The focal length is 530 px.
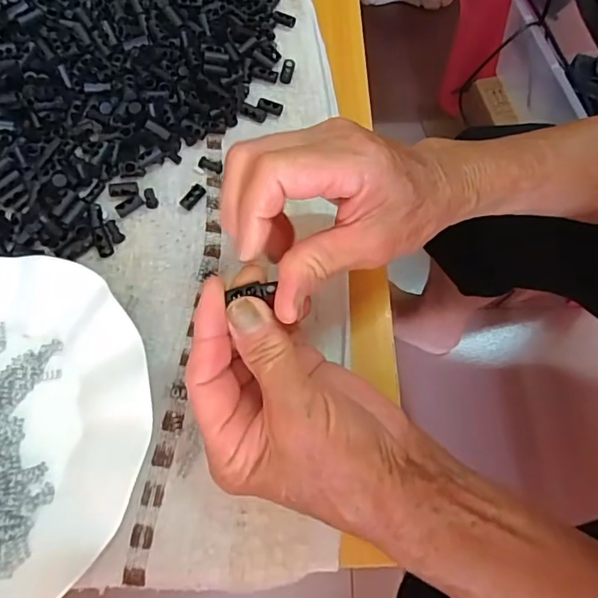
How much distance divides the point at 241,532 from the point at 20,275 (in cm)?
18.9

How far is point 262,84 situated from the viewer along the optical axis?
0.374 m

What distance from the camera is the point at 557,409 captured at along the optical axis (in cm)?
82.3

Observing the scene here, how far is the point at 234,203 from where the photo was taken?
0.237 m

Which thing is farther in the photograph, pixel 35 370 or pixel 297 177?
pixel 35 370

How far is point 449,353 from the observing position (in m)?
0.819

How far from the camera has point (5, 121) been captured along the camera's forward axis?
0.331 metres

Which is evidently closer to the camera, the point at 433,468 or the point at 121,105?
the point at 433,468

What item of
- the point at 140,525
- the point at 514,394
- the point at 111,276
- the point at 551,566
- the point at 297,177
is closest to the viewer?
the point at 297,177

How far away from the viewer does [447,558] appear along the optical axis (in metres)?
0.256

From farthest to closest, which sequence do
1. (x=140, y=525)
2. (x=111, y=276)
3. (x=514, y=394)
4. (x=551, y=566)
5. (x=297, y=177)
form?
(x=514, y=394)
(x=111, y=276)
(x=140, y=525)
(x=551, y=566)
(x=297, y=177)

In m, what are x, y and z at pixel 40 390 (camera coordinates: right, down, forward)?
(-0.144, 0.046, 0.316)

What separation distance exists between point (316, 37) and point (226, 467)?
0.310 m

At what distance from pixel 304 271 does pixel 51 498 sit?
0.179 meters

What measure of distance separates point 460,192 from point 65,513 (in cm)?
25.8

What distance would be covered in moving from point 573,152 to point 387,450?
0.207 metres

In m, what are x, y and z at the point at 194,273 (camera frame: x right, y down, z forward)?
(-0.065, -0.020, 0.337)

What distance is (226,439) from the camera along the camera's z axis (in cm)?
25.4

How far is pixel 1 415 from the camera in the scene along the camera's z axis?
31.1 centimetres

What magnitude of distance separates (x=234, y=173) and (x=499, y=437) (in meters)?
0.706

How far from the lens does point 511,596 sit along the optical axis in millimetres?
259

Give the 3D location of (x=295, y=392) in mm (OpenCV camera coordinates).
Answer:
(-1, 36, 240)

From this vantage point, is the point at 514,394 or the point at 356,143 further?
the point at 514,394
